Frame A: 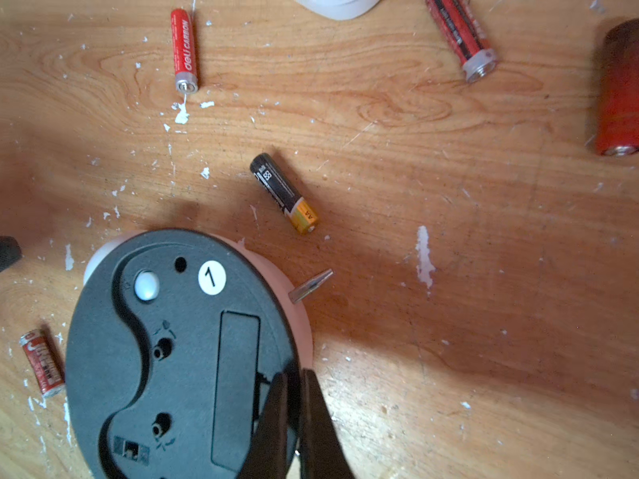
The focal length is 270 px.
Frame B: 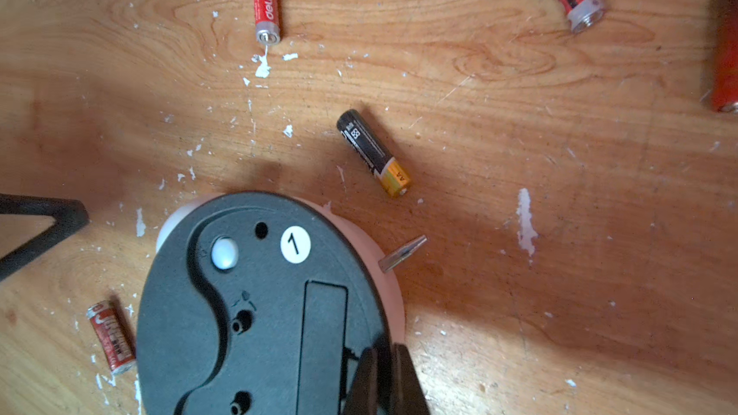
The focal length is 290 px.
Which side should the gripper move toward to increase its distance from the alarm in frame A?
right
